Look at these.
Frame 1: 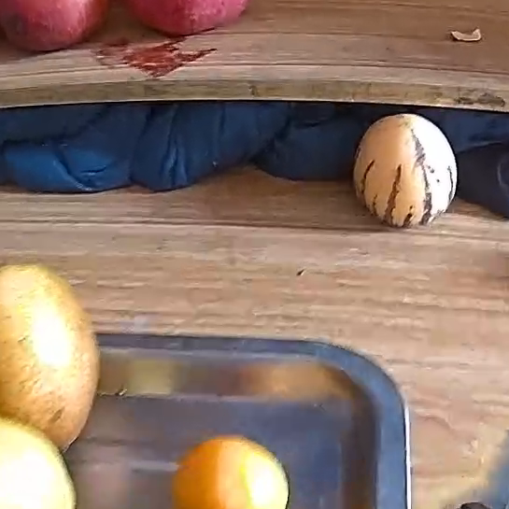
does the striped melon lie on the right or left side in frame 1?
right
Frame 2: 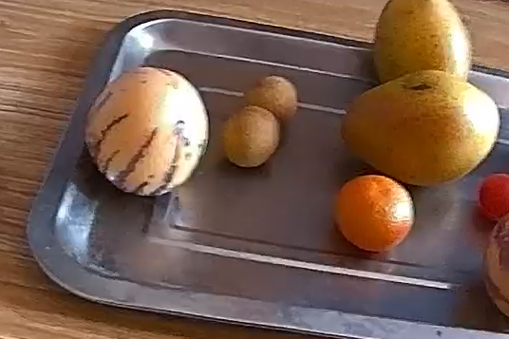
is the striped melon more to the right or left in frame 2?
left
